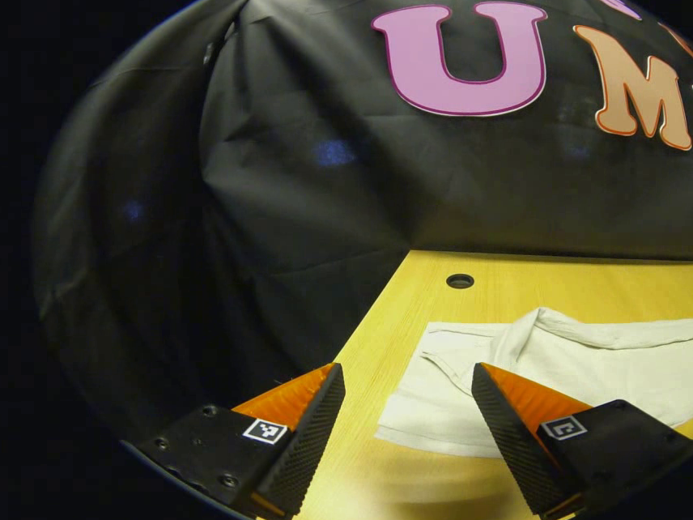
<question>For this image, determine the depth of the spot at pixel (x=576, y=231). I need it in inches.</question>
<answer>about 14.5in</answer>
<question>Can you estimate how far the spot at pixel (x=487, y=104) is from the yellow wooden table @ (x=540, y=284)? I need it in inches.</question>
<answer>about 15.0in</answer>
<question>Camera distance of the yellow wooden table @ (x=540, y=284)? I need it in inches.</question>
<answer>about 14.4in</answer>
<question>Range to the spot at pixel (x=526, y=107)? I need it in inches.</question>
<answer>about 11.2in</answer>
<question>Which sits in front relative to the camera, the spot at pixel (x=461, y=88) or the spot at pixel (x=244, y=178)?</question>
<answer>the spot at pixel (x=461, y=88)</answer>
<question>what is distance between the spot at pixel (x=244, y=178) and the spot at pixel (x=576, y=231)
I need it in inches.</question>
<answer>about 29.1in</answer>
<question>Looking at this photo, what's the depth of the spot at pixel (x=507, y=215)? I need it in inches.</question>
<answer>about 16.9in</answer>
